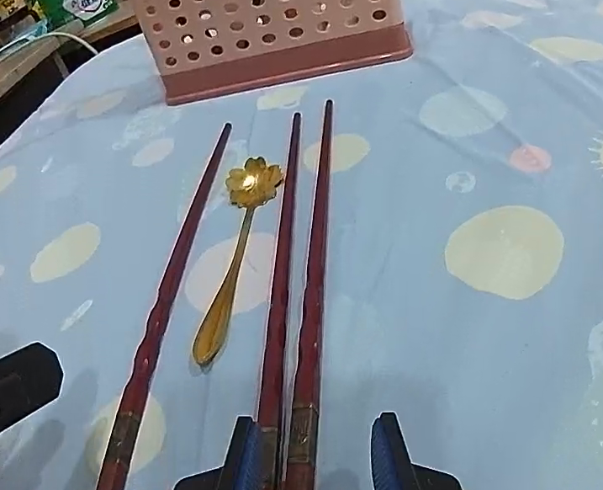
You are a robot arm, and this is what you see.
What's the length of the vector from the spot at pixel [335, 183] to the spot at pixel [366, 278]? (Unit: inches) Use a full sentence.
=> The Euclidean distance from the spot at pixel [335, 183] to the spot at pixel [366, 278] measures 2.5in.
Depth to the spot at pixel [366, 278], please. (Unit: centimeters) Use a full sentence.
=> The distance from the camera to the spot at pixel [366, 278] is 19.0cm.
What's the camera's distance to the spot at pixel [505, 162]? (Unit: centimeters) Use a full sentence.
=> The spot at pixel [505, 162] appears at a camera distance of 21.9cm.
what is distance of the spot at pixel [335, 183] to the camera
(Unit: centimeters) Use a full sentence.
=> The camera sees the spot at pixel [335, 183] at a depth of 23.9cm.
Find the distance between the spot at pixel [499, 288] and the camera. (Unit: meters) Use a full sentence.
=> The range from the camera to the spot at pixel [499, 288] is 0.170m.
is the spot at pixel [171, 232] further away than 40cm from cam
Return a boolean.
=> False
